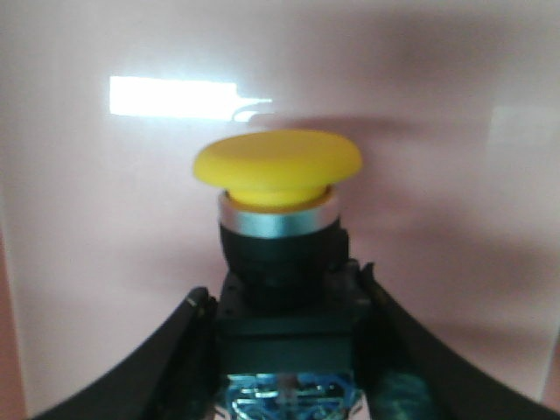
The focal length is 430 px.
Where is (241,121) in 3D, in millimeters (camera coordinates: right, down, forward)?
(-13, -28, 153)

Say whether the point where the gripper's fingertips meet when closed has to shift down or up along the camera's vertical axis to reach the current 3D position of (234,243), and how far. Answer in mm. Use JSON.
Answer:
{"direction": "up", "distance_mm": 22}

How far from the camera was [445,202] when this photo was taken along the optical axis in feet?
0.514

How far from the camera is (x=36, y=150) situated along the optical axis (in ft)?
0.519

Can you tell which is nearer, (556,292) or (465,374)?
(465,374)

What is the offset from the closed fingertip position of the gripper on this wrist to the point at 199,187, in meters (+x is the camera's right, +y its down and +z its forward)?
(-0.032, -0.036, 0.043)

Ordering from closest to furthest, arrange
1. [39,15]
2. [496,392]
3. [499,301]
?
[496,392], [39,15], [499,301]

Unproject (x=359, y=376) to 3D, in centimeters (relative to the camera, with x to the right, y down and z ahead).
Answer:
(1.9, 4.1, 10.1)

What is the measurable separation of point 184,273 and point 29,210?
0.205 feet

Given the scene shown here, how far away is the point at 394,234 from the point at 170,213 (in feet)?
0.276

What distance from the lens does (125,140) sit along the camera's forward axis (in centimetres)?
15.6

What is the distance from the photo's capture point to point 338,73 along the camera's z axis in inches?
5.78

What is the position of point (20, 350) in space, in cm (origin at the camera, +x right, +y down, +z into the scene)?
(-10.6, 6.2, 18.0)

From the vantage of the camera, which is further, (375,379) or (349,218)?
(349,218)

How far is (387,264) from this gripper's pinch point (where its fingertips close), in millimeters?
62

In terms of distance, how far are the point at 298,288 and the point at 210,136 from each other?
3.04 inches

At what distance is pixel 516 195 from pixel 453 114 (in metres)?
0.038

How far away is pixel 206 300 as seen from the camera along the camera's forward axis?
0.339 ft

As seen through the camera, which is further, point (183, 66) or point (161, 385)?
point (183, 66)

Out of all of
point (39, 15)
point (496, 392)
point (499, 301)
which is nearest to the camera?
point (496, 392)

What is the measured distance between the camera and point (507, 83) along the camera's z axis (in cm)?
14.5

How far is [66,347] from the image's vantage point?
179 millimetres

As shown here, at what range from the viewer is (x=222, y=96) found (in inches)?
5.93

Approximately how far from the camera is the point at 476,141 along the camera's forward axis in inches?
5.94

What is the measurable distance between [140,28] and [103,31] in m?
0.013

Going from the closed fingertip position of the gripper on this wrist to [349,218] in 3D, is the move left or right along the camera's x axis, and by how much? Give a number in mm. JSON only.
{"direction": "right", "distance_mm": 24}

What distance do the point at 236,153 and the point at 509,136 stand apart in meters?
0.105
